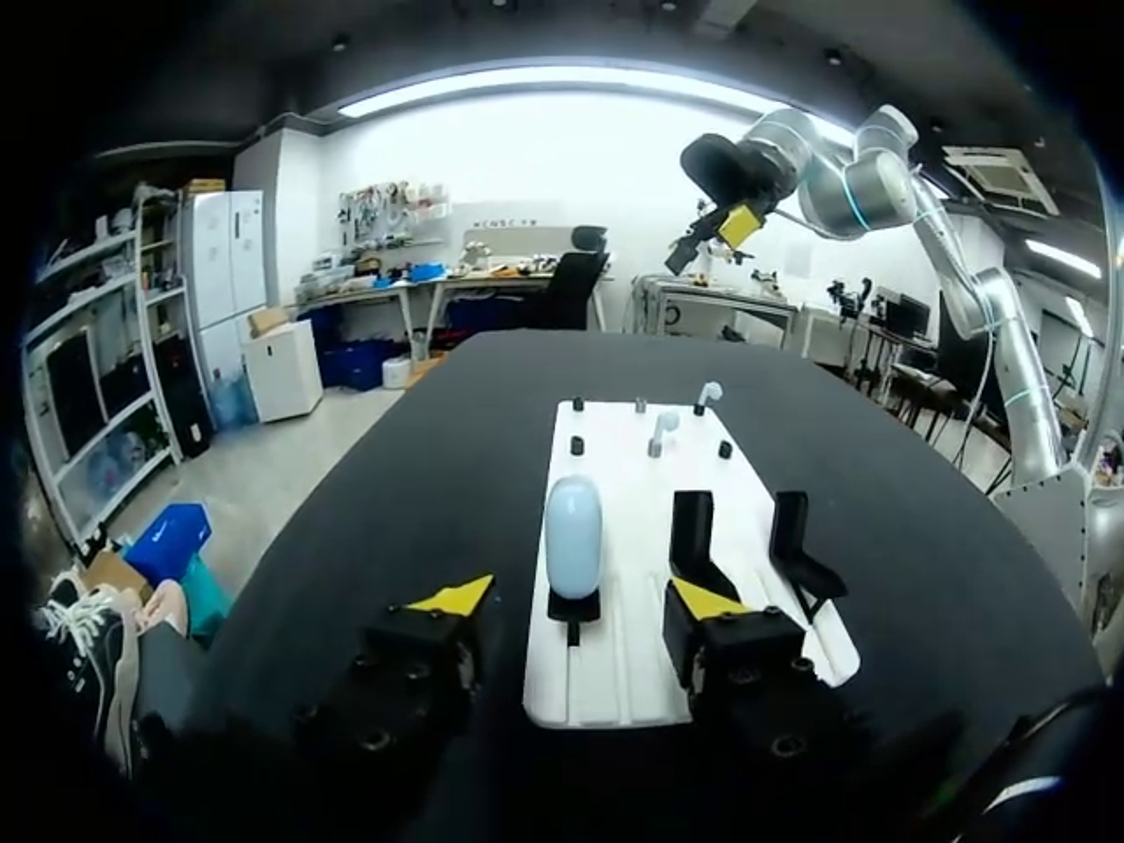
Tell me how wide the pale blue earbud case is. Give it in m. 0.022
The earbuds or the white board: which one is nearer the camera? white board
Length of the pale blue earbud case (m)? 0.051
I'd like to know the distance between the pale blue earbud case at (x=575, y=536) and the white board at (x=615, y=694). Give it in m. 0.069
